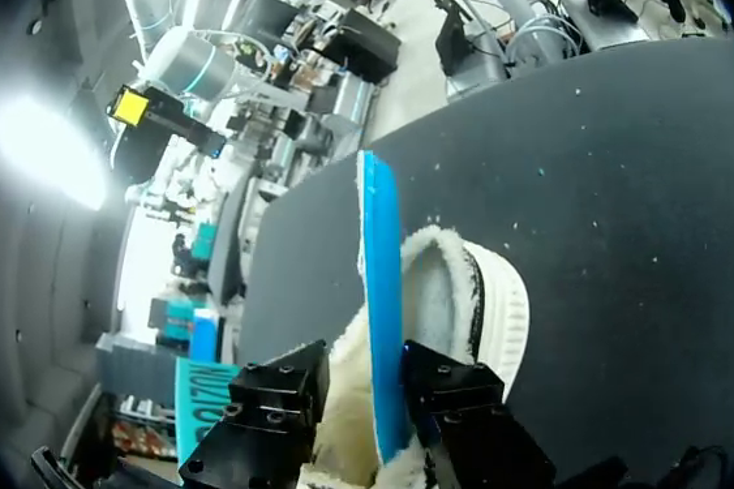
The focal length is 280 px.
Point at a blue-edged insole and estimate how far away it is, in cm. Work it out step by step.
Position in the image: (382, 279)
Endpoints: (367, 307), (401, 305)
Span in pixels = √((401 − 367)² + (307 − 305)²) = 34 px
Real span ≈ 1.3 cm
Distance = focal length × real span / span in pixels = 280 × 1.3 / 34 = 10.7 cm
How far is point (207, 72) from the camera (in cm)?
35.0
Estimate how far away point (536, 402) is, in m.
0.105
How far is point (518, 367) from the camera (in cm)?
11.9
